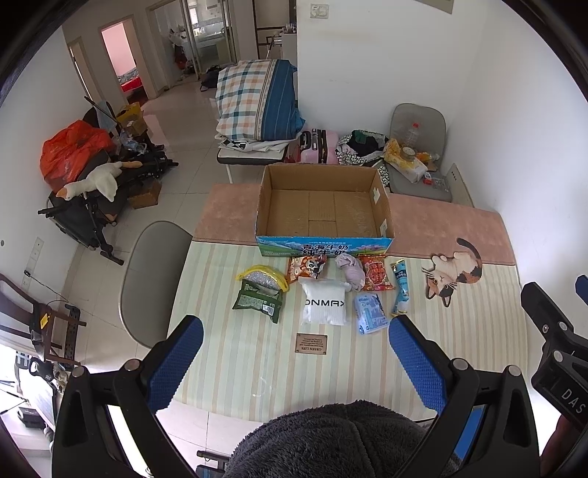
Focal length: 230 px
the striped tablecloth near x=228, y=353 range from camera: 0.457 meters
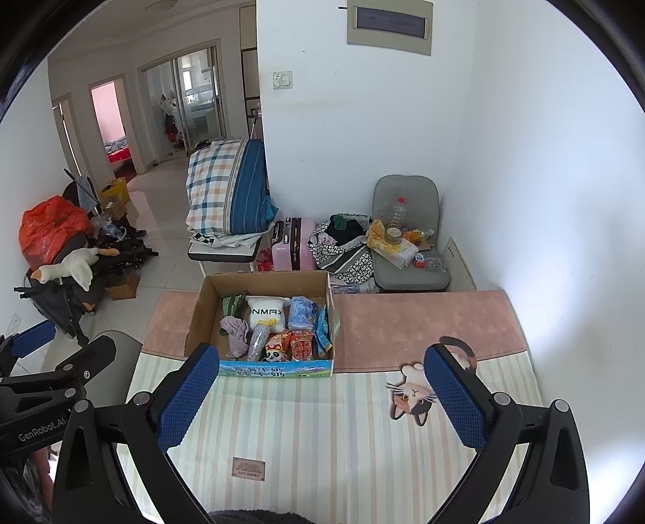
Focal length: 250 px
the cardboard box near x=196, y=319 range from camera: 0.523 meters
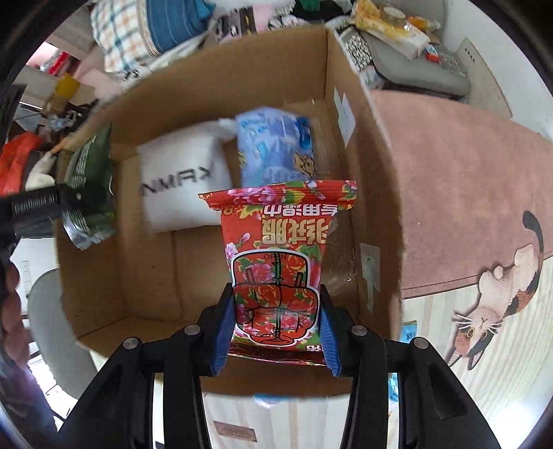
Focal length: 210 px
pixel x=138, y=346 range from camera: 0.062 meters
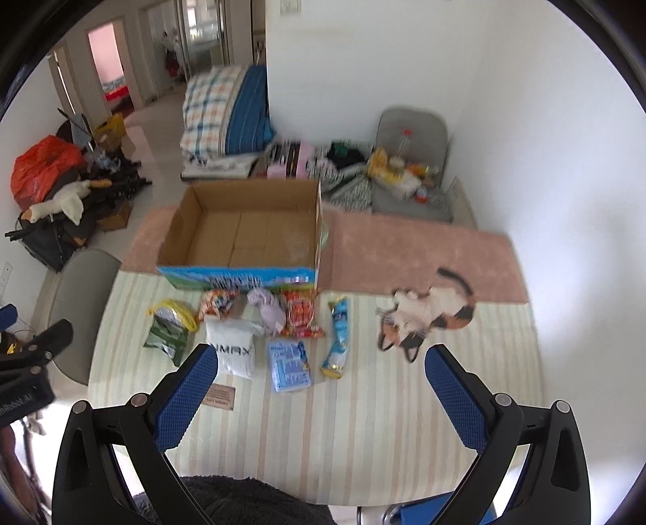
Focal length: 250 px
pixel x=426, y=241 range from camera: 0.621 meters
